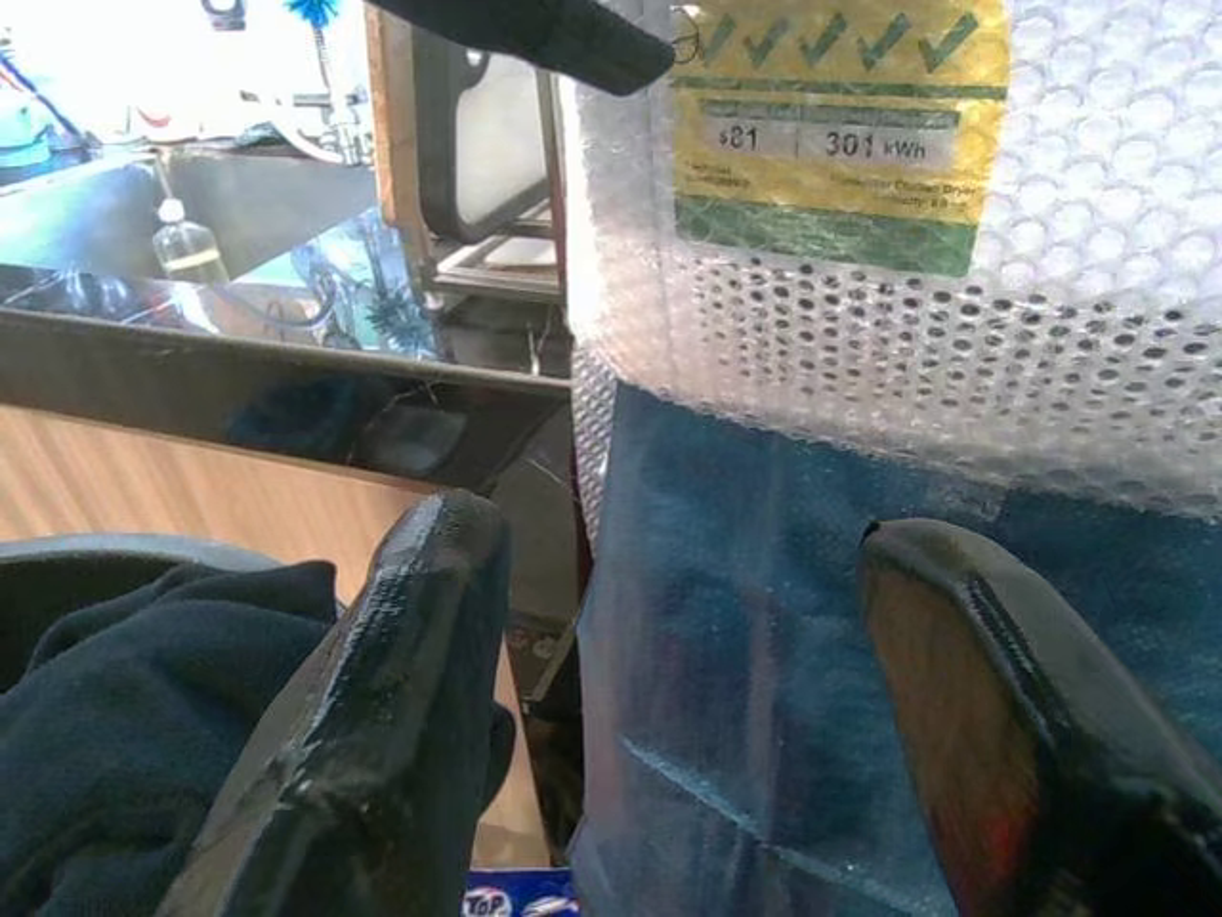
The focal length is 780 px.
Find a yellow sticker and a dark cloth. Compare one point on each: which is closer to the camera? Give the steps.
Yellow sticker: at (837, 128), depth ≈ 19.3 cm
Dark cloth: at (138, 702), depth ≈ 12.8 cm
Comparison: 12.8 < 19.3
Answer: dark cloth
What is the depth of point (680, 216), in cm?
23.5
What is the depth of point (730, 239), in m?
0.23
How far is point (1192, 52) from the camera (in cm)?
15.6
